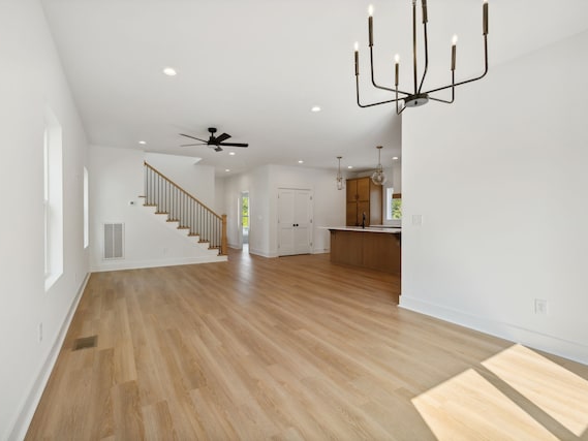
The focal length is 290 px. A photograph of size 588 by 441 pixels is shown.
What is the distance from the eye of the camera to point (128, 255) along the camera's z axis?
21.3 feet

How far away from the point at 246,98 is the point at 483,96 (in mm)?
2722

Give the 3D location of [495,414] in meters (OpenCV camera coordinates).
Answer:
(1.24, 1.20, 1.82)

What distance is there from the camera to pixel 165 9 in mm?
2113

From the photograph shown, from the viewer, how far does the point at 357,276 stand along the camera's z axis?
19.4 feet

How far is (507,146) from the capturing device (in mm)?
2948

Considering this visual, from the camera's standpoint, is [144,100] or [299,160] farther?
[299,160]

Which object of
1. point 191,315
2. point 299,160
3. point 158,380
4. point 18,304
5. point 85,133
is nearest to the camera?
point 18,304

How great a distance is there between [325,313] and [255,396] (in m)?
1.79

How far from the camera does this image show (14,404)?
1486mm

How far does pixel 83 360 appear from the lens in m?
2.35

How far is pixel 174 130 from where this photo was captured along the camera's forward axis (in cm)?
515

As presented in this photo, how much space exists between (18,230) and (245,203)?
952 centimetres

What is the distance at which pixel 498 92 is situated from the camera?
300 cm

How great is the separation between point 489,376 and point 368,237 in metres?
4.60

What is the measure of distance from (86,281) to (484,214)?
246 inches

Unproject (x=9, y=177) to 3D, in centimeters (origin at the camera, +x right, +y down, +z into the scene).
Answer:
(-151, -23, 146)

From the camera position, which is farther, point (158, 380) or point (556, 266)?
point (556, 266)

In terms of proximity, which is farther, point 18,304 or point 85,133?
point 85,133

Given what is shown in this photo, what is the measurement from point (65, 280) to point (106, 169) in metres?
4.02

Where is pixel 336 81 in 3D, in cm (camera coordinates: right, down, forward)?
(48, -161, 334)

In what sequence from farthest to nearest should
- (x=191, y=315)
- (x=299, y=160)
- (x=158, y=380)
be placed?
(x=299, y=160), (x=191, y=315), (x=158, y=380)

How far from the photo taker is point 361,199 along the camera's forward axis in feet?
31.1
